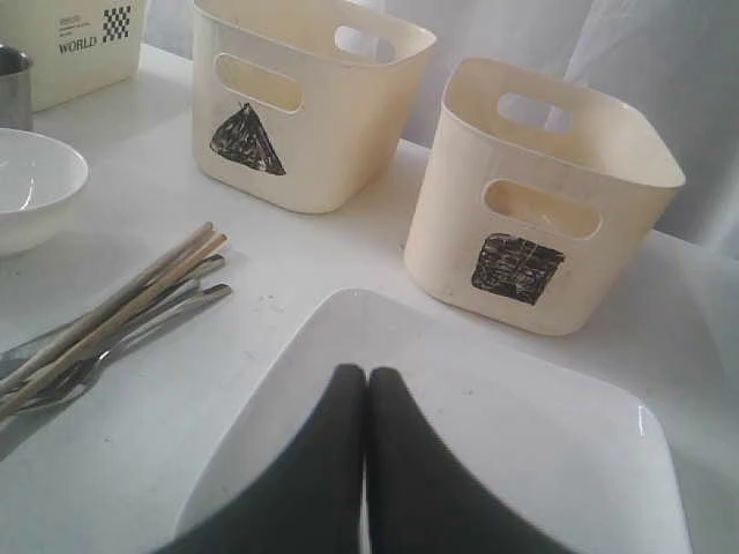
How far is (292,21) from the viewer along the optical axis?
603 millimetres

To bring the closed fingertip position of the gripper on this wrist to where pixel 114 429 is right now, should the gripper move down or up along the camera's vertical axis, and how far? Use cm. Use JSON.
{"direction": "down", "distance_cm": 5.8}

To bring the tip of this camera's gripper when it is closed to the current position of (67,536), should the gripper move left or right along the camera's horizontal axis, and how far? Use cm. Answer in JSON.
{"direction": "left", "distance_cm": 13.1}

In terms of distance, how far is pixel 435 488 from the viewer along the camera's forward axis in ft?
0.235

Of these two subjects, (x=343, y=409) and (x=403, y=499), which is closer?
(x=403, y=499)

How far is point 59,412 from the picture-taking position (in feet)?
0.985

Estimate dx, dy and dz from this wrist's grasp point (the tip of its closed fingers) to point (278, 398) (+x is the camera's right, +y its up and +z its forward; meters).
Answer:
(-0.052, -0.051, 0.212)

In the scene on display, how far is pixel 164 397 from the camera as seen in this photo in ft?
1.058

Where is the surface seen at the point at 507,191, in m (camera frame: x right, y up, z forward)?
(0.102, 0.049, 0.417)

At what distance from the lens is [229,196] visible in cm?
52.5

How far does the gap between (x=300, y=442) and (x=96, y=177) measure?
482 millimetres

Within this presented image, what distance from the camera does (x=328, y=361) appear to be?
37.1cm

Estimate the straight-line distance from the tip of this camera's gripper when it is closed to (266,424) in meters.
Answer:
0.213

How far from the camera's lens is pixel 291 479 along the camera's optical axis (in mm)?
76

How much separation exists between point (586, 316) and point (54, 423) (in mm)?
369

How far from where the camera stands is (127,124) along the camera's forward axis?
603mm

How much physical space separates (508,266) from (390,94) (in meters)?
0.195

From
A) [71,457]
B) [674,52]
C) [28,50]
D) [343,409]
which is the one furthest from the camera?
[674,52]

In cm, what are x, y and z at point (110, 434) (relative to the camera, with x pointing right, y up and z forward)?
(-13.3, -9.1, 29.6)

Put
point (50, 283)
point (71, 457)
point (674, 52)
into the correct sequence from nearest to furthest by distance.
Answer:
point (71, 457)
point (50, 283)
point (674, 52)

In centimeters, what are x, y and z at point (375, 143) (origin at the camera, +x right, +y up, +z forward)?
(0.7, 11.0, 55.2)

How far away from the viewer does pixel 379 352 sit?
39.2 centimetres

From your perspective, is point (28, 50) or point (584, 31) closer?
point (28, 50)

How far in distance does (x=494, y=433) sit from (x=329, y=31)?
0.458 meters

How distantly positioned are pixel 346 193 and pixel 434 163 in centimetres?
14.7

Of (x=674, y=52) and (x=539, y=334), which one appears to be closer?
(x=539, y=334)

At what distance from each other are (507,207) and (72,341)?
11.62 inches
